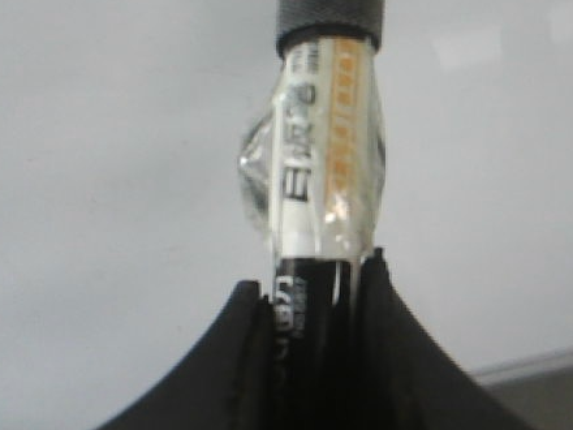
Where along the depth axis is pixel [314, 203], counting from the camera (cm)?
I'd say 10.9 centimetres.
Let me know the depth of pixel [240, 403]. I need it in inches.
I'd say 3.1 inches.
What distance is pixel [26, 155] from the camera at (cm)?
Estimated at 22.1 centimetres.
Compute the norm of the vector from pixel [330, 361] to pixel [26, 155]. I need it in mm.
155 millimetres or so.
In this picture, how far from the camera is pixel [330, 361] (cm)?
About 10.7 centimetres from the camera.
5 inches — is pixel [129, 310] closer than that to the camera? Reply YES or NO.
NO
